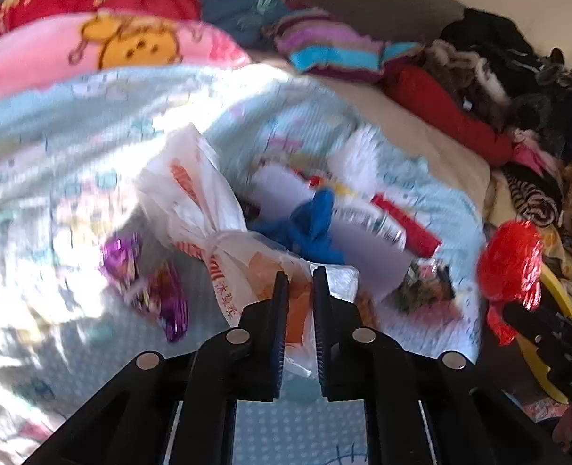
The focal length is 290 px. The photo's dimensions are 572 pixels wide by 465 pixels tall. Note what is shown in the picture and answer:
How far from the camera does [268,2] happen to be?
71.7cm

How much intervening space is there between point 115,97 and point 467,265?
1.722 ft

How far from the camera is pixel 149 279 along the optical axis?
166 mm

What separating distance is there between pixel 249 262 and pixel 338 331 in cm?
6.5

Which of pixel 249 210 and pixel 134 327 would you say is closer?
pixel 134 327

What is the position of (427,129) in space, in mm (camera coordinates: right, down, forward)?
(415, -298, 742)

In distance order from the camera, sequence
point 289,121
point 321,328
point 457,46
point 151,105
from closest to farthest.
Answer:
point 321,328 → point 151,105 → point 289,121 → point 457,46

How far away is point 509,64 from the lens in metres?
0.698

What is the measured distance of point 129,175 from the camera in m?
0.238

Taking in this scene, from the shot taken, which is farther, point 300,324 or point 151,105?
point 151,105

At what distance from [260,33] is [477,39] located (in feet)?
2.862

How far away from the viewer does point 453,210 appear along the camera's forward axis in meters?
0.392

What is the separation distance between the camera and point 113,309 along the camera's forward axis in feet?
0.539

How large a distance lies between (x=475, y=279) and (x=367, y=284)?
20.8 centimetres

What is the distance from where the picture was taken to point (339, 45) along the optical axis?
2.207 ft

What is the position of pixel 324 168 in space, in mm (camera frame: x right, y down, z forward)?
(49, -81, 360)

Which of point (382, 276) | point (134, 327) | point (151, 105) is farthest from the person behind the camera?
point (151, 105)

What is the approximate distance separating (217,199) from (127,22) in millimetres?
417

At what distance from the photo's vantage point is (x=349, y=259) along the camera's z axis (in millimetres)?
215

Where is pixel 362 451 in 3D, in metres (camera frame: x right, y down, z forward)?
(0.047, 0.142, 0.143)

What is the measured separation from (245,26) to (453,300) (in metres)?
0.865

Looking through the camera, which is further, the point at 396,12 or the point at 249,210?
the point at 396,12

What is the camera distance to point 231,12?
64.9 cm
